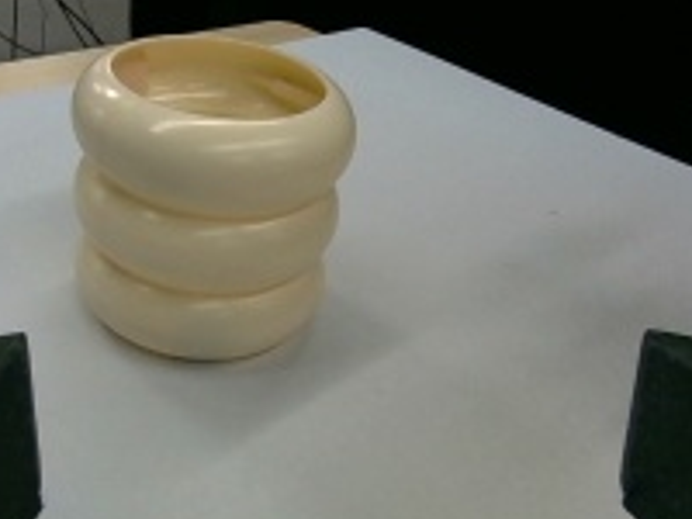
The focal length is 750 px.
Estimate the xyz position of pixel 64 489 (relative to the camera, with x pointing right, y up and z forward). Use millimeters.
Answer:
(-91, -74, 229)

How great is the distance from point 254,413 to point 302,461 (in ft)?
0.092

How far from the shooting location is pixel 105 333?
29.5cm

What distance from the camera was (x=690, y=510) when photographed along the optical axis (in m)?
0.089

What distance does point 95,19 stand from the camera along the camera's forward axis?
6.061ft

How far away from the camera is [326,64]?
0.613 m

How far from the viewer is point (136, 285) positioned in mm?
271

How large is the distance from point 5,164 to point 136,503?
235 mm

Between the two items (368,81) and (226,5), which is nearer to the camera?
(368,81)

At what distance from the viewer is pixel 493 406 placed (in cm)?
30.6

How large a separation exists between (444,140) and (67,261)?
28.9 centimetres

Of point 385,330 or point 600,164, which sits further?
point 600,164

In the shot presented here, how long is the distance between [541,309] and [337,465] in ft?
0.509

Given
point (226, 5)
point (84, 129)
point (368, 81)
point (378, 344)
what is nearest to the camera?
point (84, 129)

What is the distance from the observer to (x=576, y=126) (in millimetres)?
601

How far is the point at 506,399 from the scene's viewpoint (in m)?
0.312

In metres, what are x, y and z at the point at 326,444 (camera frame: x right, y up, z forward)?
(-0.007, -0.067, 0.269)

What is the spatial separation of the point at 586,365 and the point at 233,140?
0.195 m

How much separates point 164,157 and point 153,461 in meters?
0.101

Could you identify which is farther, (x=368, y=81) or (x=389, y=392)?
(x=368, y=81)

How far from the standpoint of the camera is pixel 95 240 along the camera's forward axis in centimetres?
27.1

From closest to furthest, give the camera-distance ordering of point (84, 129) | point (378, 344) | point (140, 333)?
point (84, 129) < point (140, 333) < point (378, 344)

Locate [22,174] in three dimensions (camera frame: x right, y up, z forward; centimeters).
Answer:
(-17.0, 4.5, 38.4)
